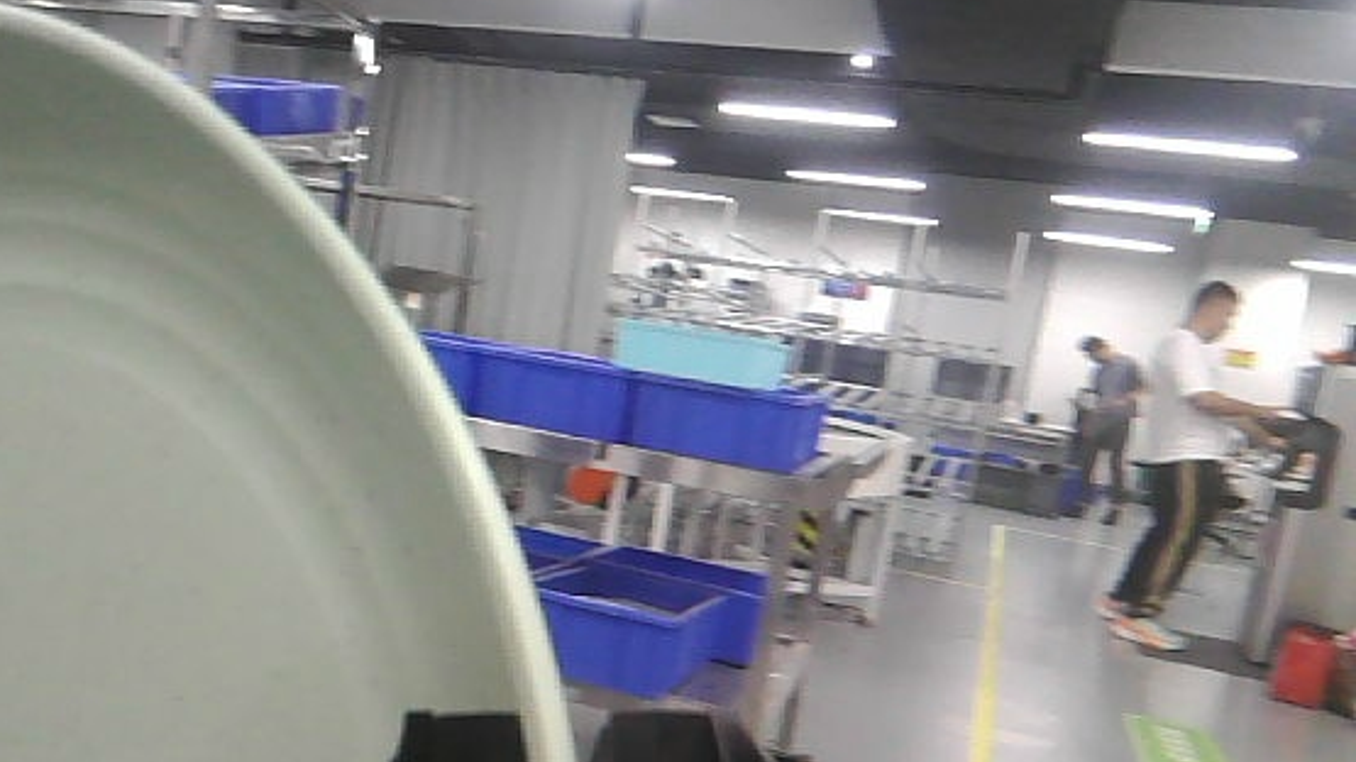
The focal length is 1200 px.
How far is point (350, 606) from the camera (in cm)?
14.6
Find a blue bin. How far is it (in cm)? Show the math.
Position in the image: (751, 428)
Opposite edges: (721, 459), (730, 387)
Size in the image = sqrt((730 - 721)^2 + (459 - 387)^2) = 73 px
Actual size: about 13.5 cm
Depth = focal length * actual size / size in the image = 1200 * 13.5 / 73 = 221.9 cm
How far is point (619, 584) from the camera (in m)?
2.617
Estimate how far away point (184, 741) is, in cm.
15.4
